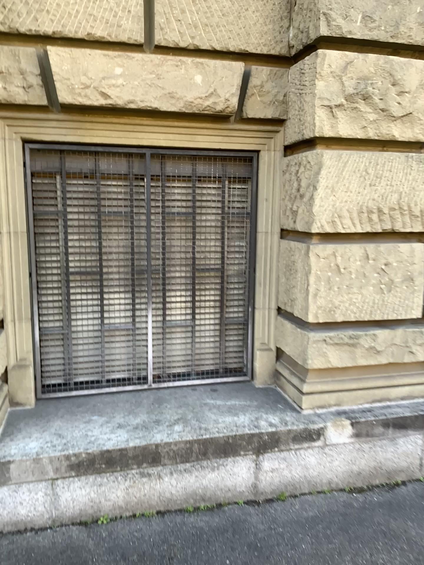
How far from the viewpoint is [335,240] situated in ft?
8.73

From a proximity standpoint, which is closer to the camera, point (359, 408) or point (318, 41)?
point (318, 41)

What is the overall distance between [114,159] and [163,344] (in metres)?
1.24

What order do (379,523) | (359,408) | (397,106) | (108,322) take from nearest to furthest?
1. (379,523)
2. (397,106)
3. (359,408)
4. (108,322)

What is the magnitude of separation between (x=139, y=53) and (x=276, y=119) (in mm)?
873

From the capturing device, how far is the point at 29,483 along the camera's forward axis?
7.59 ft

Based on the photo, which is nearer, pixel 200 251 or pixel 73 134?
pixel 73 134

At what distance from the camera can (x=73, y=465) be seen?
92.9 inches

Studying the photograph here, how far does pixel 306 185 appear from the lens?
9.09 feet

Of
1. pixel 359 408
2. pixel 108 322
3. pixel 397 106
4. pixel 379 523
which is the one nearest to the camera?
pixel 379 523

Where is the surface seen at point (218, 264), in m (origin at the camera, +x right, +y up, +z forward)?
(0.05, 0.08, 3.17)

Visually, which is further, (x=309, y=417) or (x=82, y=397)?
(x=82, y=397)

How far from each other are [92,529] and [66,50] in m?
2.45

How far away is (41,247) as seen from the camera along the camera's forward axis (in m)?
2.84

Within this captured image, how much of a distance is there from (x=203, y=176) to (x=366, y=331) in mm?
1387

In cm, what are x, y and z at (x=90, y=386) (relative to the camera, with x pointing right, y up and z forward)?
(-79, -72, 307)

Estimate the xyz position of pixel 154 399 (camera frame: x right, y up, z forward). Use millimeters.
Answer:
(-348, -760, 2904)

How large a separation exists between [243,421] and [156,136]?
1711 millimetres

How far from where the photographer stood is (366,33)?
102 inches

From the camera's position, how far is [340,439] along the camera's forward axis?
2.71m

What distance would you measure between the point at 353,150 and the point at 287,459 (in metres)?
1.76

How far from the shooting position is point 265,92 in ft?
9.20

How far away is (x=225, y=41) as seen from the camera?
2725 mm
